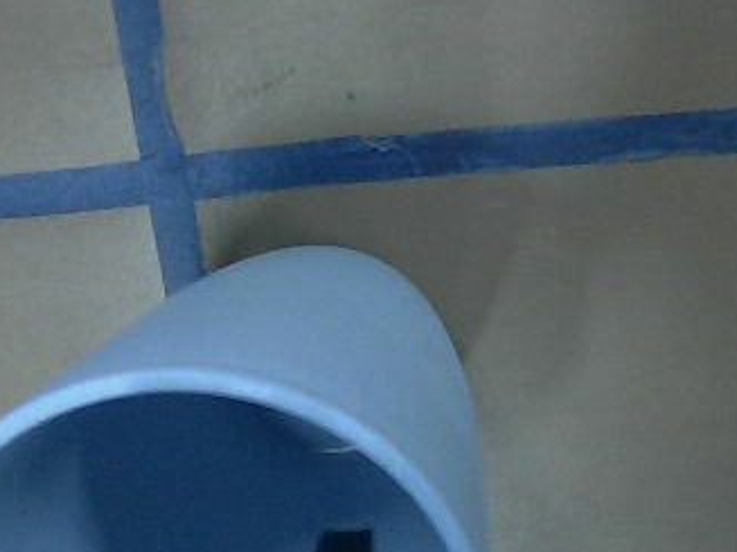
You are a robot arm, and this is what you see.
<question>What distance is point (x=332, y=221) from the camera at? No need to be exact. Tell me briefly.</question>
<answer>From where the picture was taken, point (x=332, y=221) is about 23 cm away.</answer>
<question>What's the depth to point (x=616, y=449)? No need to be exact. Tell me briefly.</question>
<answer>Looking through the camera, point (x=616, y=449) is about 24 cm away.</answer>
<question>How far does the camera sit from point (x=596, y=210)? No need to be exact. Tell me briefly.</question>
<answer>Measured from the camera, point (x=596, y=210) is 22 cm away.</answer>
